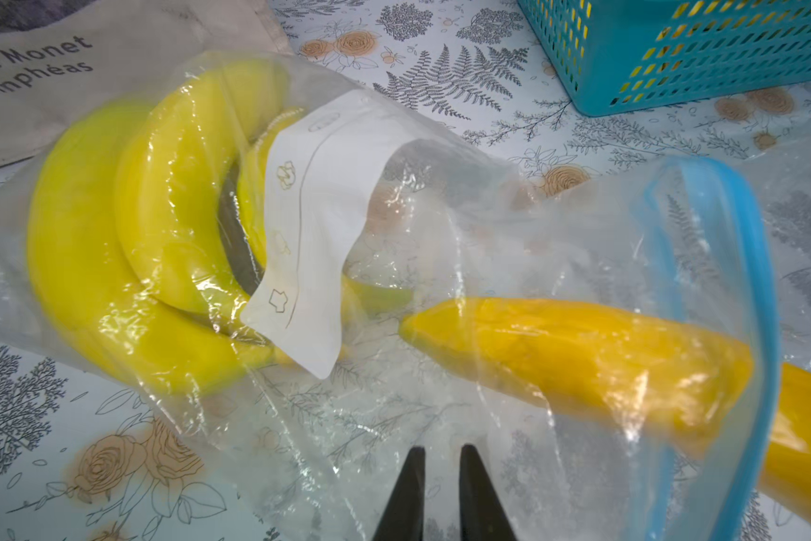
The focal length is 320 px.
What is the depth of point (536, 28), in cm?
30.9
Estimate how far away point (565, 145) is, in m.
0.26
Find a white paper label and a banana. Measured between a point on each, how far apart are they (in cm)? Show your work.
White paper label: pixel (312, 161), depth ≈ 13.8 cm
Banana: pixel (221, 109), depth ≈ 16.0 cm
Gap across the image ≈ 6.4 cm
Depth gap = 16.0 - 13.8 = 2.2 cm
Distance = √(gap across the image² + depth gap²) = √(6.4² + 2.2²) = 6.8 cm
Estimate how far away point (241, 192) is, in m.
0.16
